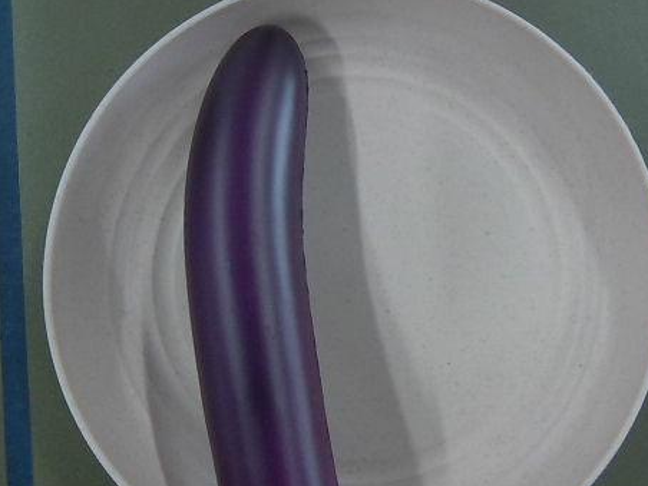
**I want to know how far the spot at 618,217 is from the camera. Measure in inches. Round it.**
Approx. 10 in.

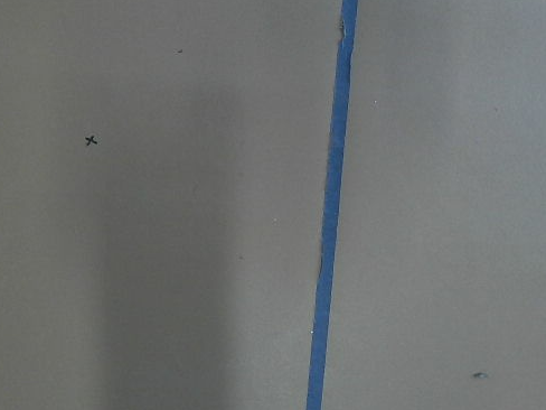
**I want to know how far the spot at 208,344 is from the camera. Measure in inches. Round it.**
Approx. 14 in.

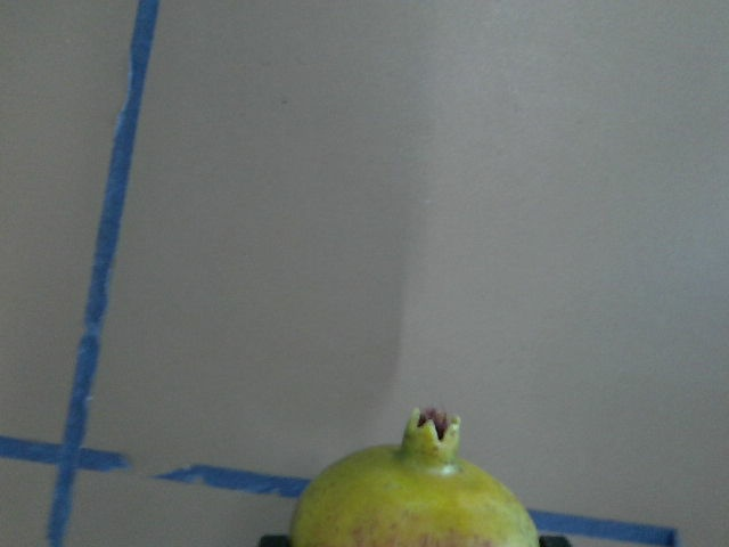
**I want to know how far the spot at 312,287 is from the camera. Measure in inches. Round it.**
Approx. 10 in.

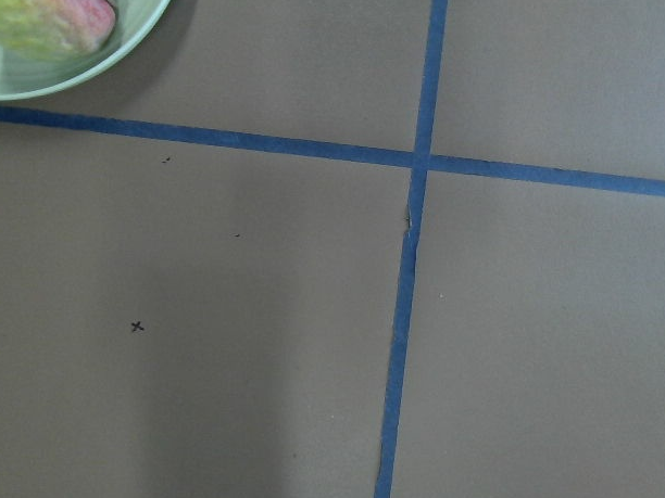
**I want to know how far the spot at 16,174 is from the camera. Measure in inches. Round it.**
Approx. 12 in.

